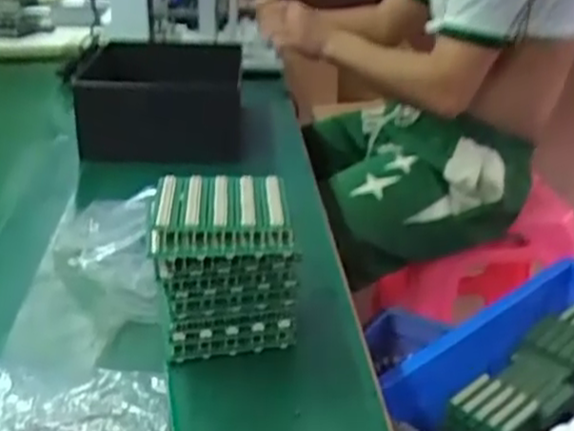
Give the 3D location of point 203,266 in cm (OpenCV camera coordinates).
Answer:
(-5.4, 3.3, 48.4)

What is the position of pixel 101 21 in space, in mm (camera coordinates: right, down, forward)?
(-313, -326, 1279)

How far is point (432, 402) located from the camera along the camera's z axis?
0.98 m

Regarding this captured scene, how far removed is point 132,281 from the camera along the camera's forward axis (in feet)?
1.87

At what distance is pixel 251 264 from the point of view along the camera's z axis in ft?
1.60

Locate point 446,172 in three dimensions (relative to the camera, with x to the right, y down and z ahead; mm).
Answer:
(272, -74, 1285)

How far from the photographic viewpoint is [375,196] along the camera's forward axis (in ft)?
4.22

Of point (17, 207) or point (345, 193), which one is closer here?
point (17, 207)

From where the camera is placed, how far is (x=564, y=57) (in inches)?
57.79

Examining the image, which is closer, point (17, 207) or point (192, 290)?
point (192, 290)

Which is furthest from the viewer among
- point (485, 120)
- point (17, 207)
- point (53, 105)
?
point (485, 120)

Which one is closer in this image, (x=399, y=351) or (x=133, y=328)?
(x=133, y=328)

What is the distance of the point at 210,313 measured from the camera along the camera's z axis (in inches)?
19.80

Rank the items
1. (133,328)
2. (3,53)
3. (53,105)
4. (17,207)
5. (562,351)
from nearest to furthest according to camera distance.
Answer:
1. (133,328)
2. (17,207)
3. (562,351)
4. (53,105)
5. (3,53)

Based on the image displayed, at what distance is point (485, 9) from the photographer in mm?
1371

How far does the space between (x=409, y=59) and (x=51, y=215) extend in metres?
1.03

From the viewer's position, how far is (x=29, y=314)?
578 millimetres

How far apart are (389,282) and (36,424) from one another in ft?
3.80

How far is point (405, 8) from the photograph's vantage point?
5.899 feet

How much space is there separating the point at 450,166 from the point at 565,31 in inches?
18.05

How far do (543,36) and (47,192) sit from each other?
3.434 feet

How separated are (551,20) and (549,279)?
1.888 ft

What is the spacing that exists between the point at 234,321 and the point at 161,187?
11.1cm
